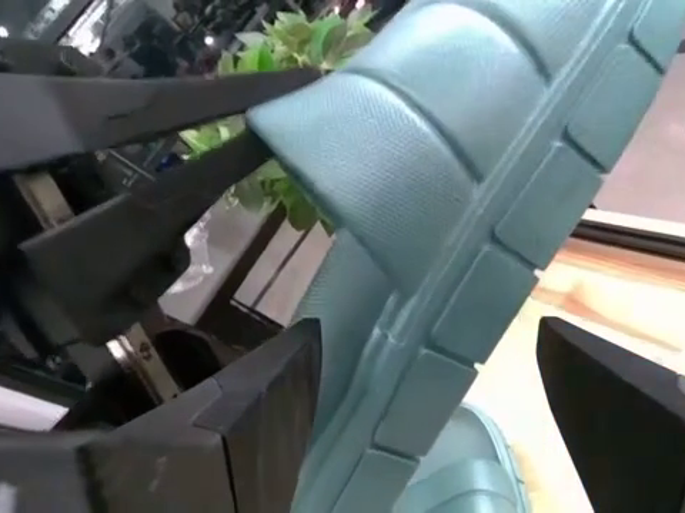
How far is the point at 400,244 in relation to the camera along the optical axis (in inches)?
4.07

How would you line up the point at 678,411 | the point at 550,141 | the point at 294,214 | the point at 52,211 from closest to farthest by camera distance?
the point at 678,411
the point at 550,141
the point at 52,211
the point at 294,214

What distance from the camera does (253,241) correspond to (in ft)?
3.241

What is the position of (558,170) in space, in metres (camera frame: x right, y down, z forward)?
(0.050, -0.020, 0.102)

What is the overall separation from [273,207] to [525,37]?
0.331 m

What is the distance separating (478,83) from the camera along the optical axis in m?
0.099

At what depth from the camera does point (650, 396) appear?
0.063 m

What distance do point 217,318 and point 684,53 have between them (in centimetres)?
213.6

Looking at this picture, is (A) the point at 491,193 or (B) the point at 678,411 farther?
(A) the point at 491,193

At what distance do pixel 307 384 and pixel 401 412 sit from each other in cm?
3.5

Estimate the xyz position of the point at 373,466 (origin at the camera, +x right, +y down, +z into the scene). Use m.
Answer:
(0.008, 0.056, 0.121)

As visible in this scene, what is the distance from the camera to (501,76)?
0.098 meters

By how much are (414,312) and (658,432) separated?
0.184 feet

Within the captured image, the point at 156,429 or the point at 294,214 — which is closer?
the point at 156,429

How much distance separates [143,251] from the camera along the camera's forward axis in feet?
0.441

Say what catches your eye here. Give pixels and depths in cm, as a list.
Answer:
- teal sole (483, 187): 10.1 cm

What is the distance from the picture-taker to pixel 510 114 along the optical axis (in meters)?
0.099

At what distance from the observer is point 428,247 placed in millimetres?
104
